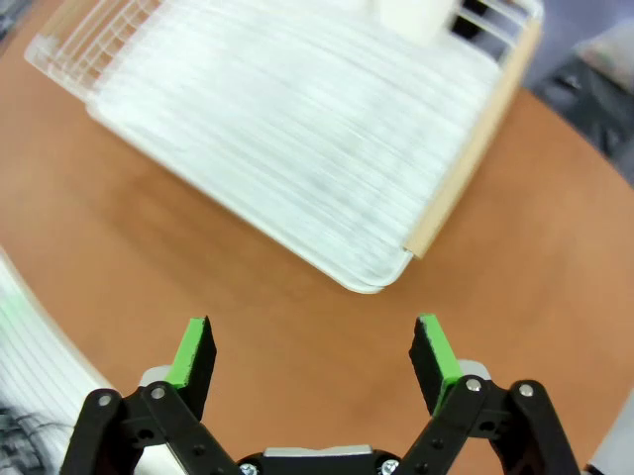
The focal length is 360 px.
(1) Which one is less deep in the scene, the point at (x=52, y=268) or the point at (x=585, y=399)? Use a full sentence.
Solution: Between the point at (x=52, y=268) and the point at (x=585, y=399), the one more in the foreground is the point at (x=585, y=399).
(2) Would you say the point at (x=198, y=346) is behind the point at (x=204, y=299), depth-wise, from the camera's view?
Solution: No.
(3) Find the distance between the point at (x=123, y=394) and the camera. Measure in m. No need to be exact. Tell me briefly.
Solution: The camera depth at the point at (x=123, y=394) is 0.36 m.
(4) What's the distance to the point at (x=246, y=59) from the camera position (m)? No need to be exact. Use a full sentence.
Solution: The point at (x=246, y=59) lies at roughly 0.39 m from the camera.
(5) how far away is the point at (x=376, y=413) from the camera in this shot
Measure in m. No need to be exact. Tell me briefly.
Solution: The point at (x=376, y=413) is at a depth of 0.34 m.
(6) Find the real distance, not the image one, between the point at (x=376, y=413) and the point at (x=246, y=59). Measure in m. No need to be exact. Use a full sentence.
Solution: Taking depth into account, the point at (x=376, y=413) and the point at (x=246, y=59) are 0.43 m apart.
